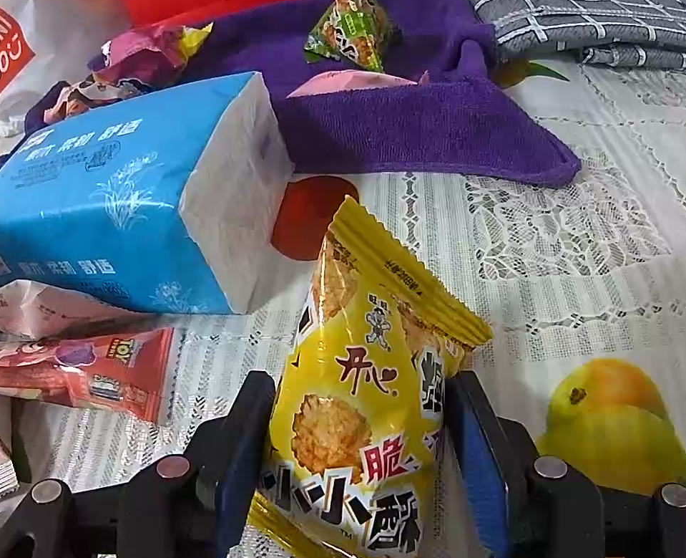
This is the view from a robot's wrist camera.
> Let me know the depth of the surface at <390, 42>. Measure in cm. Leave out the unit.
26.5
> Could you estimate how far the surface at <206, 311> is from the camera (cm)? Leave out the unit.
16.1
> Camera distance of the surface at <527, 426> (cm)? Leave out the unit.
11.3
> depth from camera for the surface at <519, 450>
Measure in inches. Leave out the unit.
3.1
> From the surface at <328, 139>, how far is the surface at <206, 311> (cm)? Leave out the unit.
9.4
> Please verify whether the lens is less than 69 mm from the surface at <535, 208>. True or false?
False
